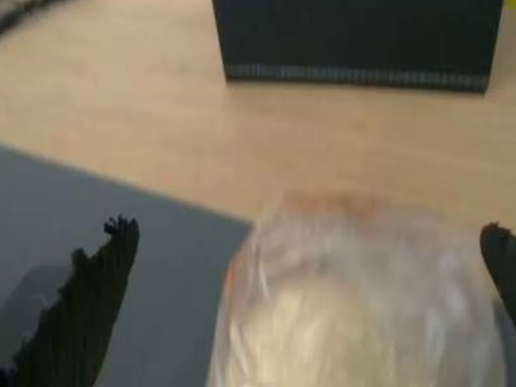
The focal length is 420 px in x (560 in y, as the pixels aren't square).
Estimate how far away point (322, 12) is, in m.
0.29
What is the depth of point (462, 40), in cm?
27.1
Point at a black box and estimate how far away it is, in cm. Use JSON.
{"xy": [341, 5], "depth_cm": 28.4}
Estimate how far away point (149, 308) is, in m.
0.21
